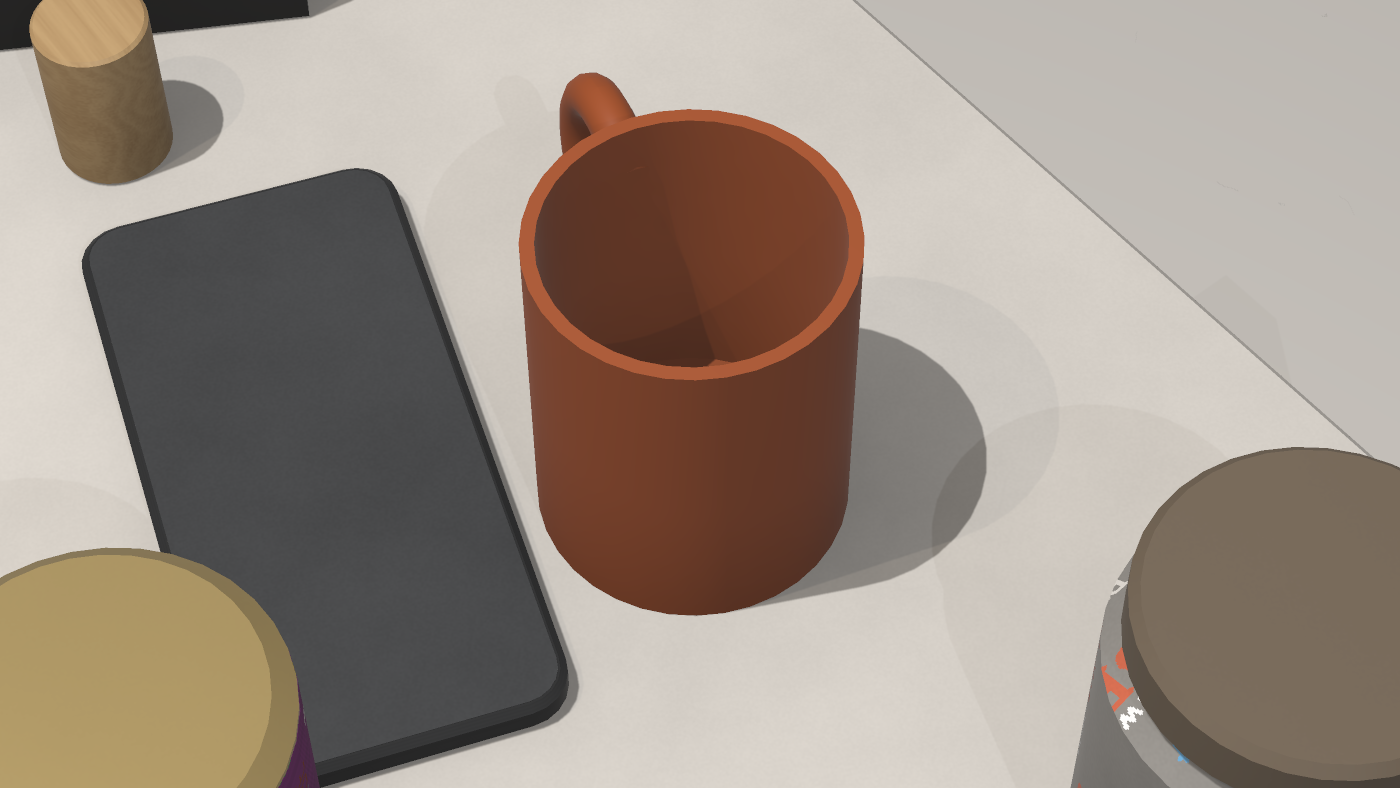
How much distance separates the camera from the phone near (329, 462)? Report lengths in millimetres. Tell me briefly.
The scene depth at the phone near (329, 462) is 674 millimeters.
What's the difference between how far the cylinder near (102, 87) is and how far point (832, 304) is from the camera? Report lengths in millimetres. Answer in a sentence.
In this image, the cylinder near (102, 87) is behind point (832, 304) by roughly 99 millimeters.
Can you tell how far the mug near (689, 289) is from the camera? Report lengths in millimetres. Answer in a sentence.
Relative to the camera, the mug near (689, 289) sits at a depth of 675 millimeters.
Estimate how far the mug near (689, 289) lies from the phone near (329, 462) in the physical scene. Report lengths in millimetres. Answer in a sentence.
The distance of the phone near (329, 462) from the mug near (689, 289) is about 85 millimeters.
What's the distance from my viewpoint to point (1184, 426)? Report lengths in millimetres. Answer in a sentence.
From where the picture was taken, point (1184, 426) is about 689 millimeters away.
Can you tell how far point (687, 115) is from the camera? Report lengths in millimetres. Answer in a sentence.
In this image, the depth of point (687, 115) is roughly 631 millimeters.
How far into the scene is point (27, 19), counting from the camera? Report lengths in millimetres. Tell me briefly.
From the lens, point (27, 19) is about 746 millimeters away.
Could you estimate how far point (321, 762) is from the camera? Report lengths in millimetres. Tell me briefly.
The distance between the lens and point (321, 762) is 632 millimeters.
